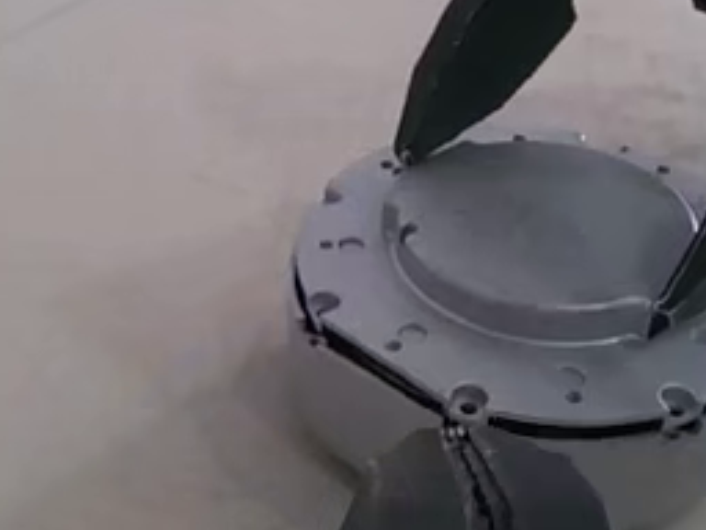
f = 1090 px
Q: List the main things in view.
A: Round metal housing, dark gripper fingers, pale surface
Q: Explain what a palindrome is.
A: A palindrome is a word or phrase that reads the same forwards and backwards, such as "level".
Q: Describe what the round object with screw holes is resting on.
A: It is resting on a plain, pale flat surface.
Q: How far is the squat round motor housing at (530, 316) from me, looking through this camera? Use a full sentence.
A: The depth of the squat round motor housing at (530, 316) is 18.8 centimeters.
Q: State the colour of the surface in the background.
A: The surface is a pale beige-grey.
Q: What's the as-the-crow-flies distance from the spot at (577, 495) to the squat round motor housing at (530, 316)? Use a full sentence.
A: Taking depth into account, the spot at (577, 495) and the squat round motor housing at (530, 316) are 11.2 centimeters apart.
